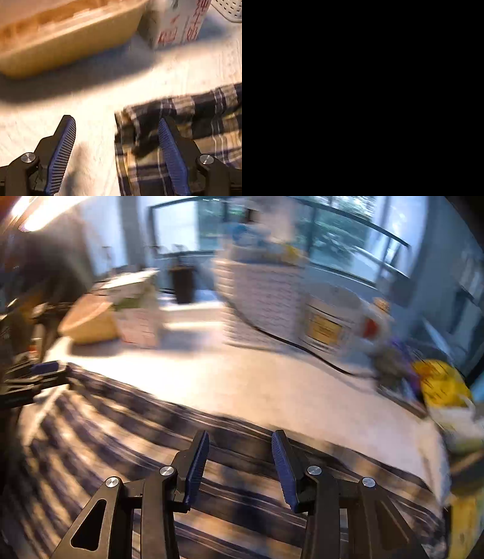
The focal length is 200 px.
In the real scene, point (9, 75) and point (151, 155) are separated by 13.8 cm, point to point.
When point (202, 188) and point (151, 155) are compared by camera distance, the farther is point (151, 155).
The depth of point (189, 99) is 15.1 cm.
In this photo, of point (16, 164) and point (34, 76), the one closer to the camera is point (16, 164).
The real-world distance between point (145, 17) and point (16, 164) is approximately 17.8 cm.
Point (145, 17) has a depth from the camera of 19.1 cm.
